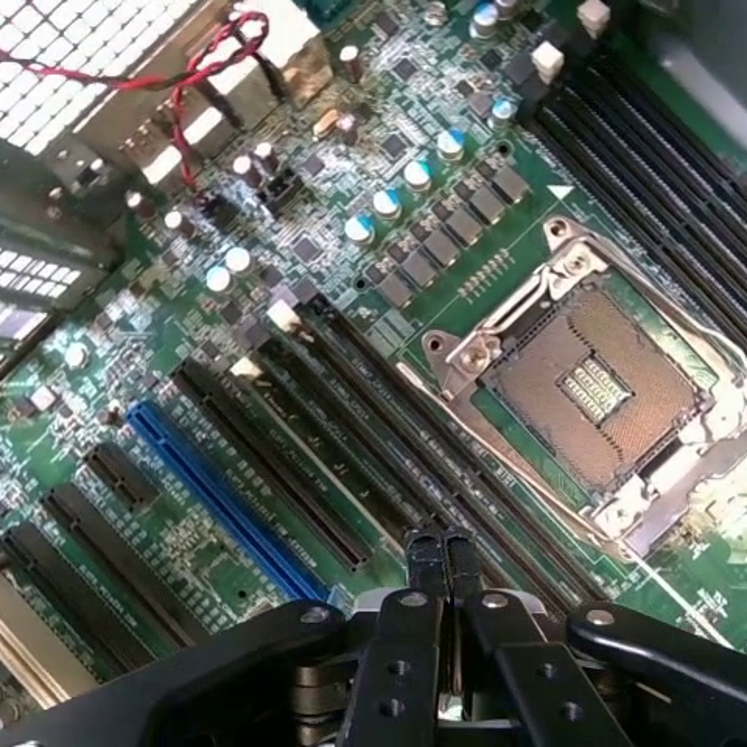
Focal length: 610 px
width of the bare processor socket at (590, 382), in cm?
5.9 centimeters
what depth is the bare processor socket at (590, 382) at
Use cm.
20.2 centimeters
